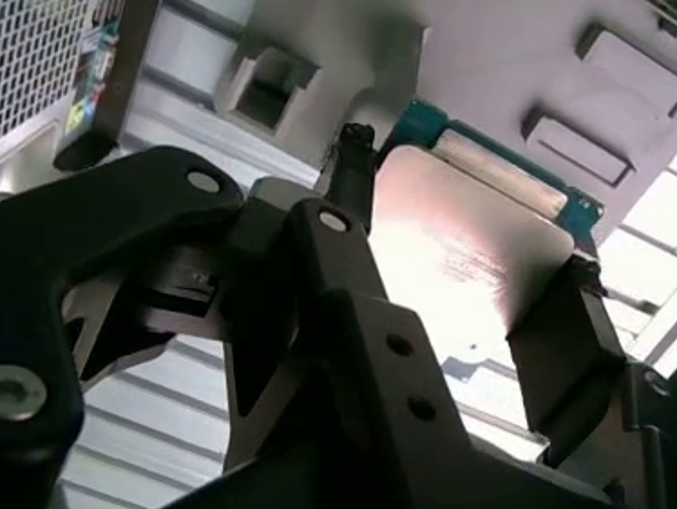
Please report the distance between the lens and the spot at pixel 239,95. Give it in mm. 329 mm
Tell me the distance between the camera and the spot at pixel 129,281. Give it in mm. 103 mm
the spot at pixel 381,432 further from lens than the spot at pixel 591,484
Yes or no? no
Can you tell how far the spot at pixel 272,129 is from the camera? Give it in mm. 338 mm
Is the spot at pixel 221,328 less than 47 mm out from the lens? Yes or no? no
